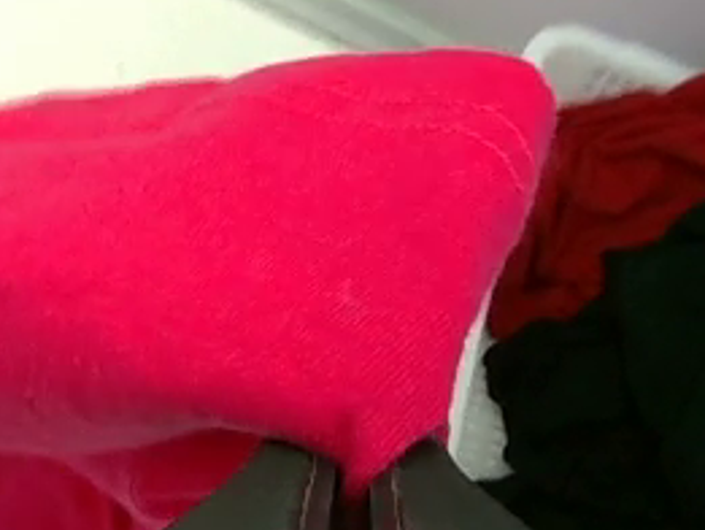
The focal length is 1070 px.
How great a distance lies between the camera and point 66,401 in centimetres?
14.5

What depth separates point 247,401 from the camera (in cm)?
12.6

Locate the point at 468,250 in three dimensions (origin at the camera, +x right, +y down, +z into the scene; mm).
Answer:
(16, -2, 143)

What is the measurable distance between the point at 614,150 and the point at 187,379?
564mm

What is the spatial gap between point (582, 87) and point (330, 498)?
1.984 ft

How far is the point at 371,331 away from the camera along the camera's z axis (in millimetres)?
130

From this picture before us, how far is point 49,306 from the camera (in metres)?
0.14

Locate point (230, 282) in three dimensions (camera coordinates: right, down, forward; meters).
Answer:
(-0.015, 0.002, 0.135)

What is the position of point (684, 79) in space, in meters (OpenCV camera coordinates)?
(0.206, -0.115, 0.659)

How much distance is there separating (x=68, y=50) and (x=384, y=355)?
585 mm

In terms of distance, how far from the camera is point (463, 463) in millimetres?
620

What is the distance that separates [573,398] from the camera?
61.1 centimetres

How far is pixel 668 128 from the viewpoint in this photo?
64.4 centimetres

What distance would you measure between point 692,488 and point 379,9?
0.39m

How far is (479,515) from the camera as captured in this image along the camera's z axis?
93 millimetres

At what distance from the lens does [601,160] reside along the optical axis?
66.3 cm
